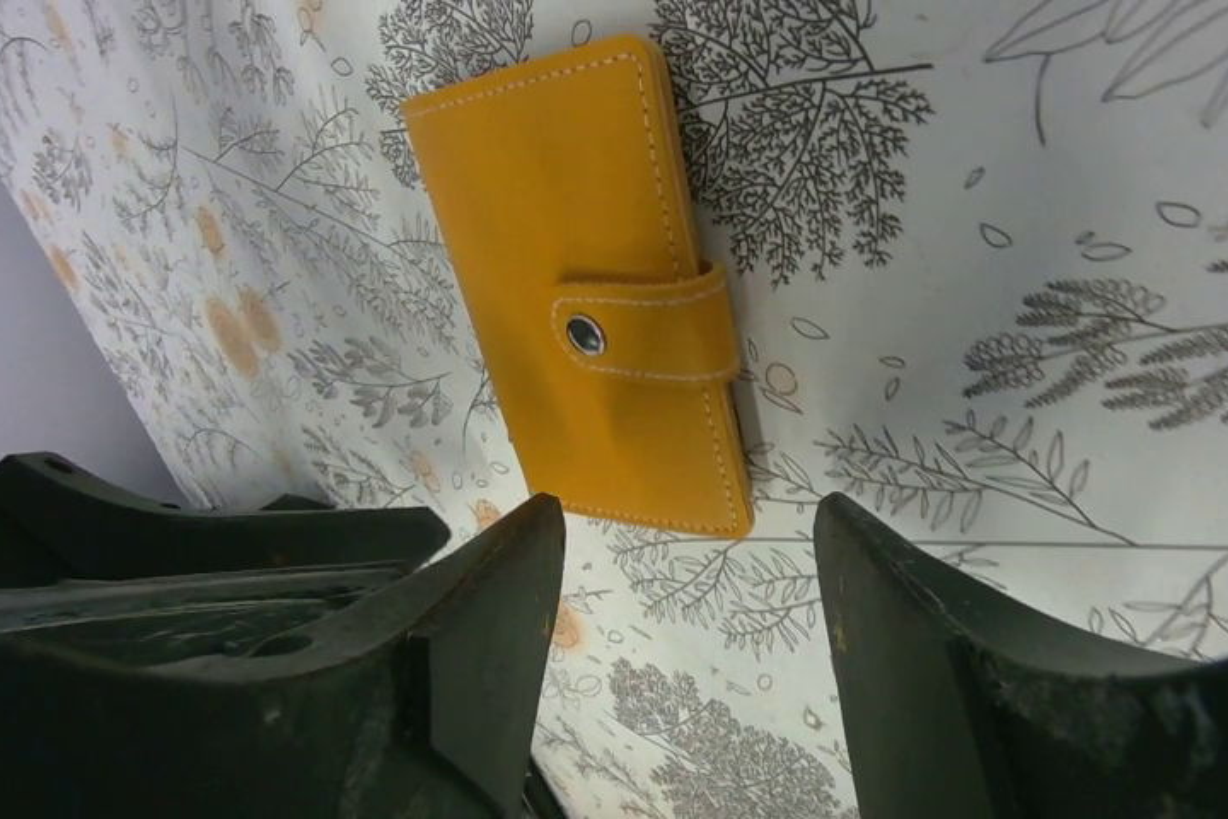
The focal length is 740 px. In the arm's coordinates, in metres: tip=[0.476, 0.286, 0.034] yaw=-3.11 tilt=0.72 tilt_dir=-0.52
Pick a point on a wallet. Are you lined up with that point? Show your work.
Wallet: pixel (548, 140)
Where the gripper would land, going straight down: (724, 479)
Gap right in the picture ≈ -0.038 m
Gap up in the picture ≈ 0.065 m
Picture right, in the arm's axes = (cos(yaw), sin(yaw)) = (cos(-3.11), sin(-3.11)) = (-1.000, -0.032)
Picture up, in the arm's axes = (-sin(yaw), cos(yaw)) = (0.032, -1.000)
Move = gap right * picture right + gap up * picture up = -0.038 * (-1.000, -0.032) + 0.065 * (0.032, -1.000) = (0.040, -0.064) m
New position = tip + move = (0.476, 0.286) + (0.040, -0.064) = (0.516, 0.222) m
Length of the move = sqrt(0.040^2 + (-0.064)^2) = 0.075 m
Lined up (within 0.02 m)? 0.075 >= 0.02, so no
